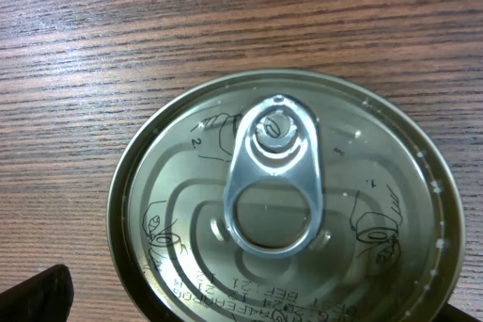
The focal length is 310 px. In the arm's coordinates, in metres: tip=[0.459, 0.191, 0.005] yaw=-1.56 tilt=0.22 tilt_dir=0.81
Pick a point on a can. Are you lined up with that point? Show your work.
Can: pixel (285, 212)
Where the gripper would land: (218, 280)
Offset right in the picture ~ 0.017 m
Offset up in the picture ~ 0.030 m
Picture right, in the arm's axes = (cos(yaw), sin(yaw)) = (cos(-1.56), sin(-1.56)) = (0.011, -1.000)
Picture up, in the arm's axes = (-sin(yaw), cos(yaw)) = (1.000, 0.011)
Move = offset right * picture right + offset up * picture up = 0.017 * (0.011, -1.000) + 0.030 * (1.000, 0.011) = (0.030, -0.017) m
Target = tip + move = (0.459, 0.191) + (0.030, -0.017) = (0.489, 0.174) m
Length of the move = sqrt(0.030**2 + (-0.017)**2) = 0.034 m
Lined up (within 0.02 m)? 0.034 >= 0.02, so no
